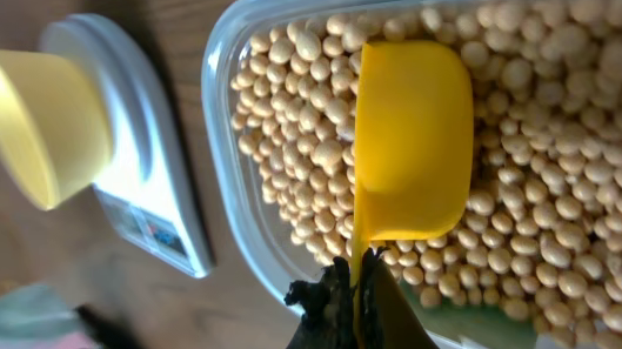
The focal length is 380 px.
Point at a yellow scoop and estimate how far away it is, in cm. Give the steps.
Position in the image: (414, 112)
Opposite edges: (410, 238), (417, 41)
Span in pixels = sqrt((417 - 410)**2 + (238 - 41)**2) = 197 px
True span ~ 5.3 cm
Depth = focal length * true span / span in pixels = 380 * 5.3 / 197 = 10.2 cm
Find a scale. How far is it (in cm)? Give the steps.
Position in the image: (142, 187)
Opposite edges: (80, 14), (178, 268)
Span in pixels = sqrt((178 - 80)**2 + (268 - 14)**2) = 272 px
True span ~ 22.1 cm
Depth = focal length * true span / span in pixels = 380 * 22.1 / 272 = 30.9 cm
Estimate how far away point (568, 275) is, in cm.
10.6
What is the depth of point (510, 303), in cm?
11.6
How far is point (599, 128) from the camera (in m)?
0.092
